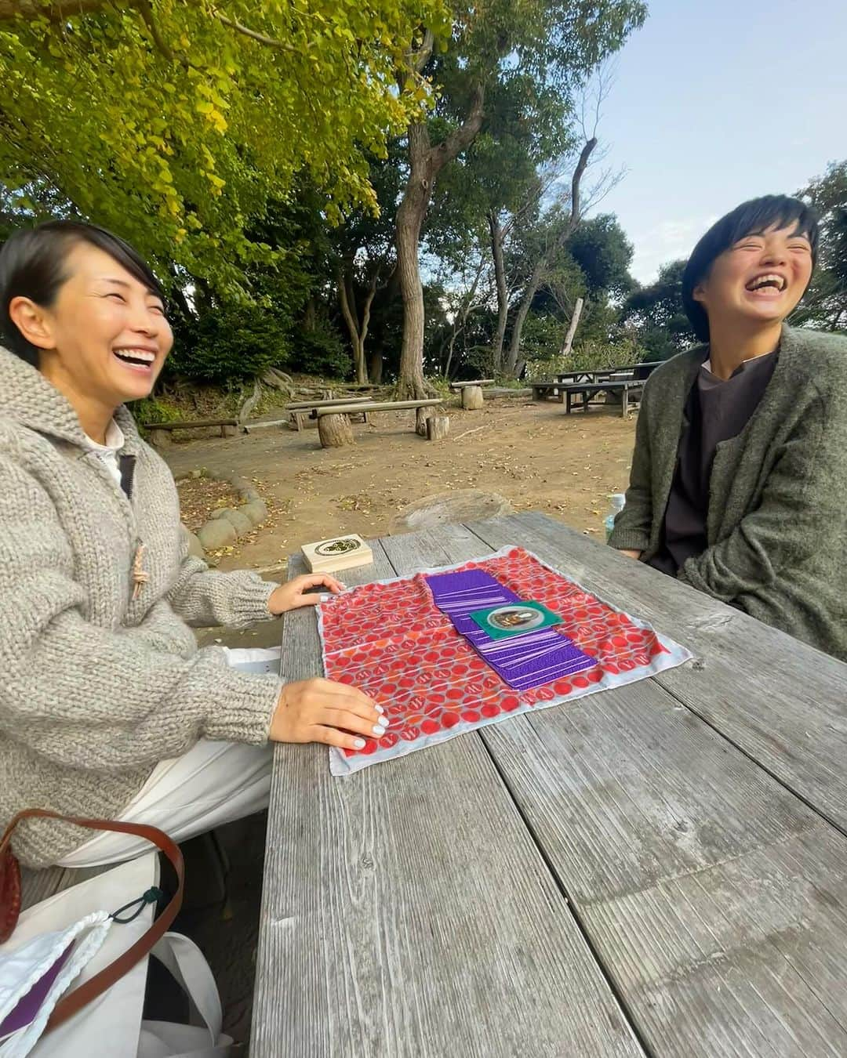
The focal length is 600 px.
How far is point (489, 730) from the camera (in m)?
0.70
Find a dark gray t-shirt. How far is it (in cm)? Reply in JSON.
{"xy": [699, 450], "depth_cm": 116.3}
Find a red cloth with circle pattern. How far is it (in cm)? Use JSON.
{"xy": [453, 671], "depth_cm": 80.5}
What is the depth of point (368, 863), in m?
0.58
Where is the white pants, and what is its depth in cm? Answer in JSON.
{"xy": [188, 795], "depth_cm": 82.9}
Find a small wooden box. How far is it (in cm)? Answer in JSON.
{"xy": [336, 553], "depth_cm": 119.9}
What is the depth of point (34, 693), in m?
0.66
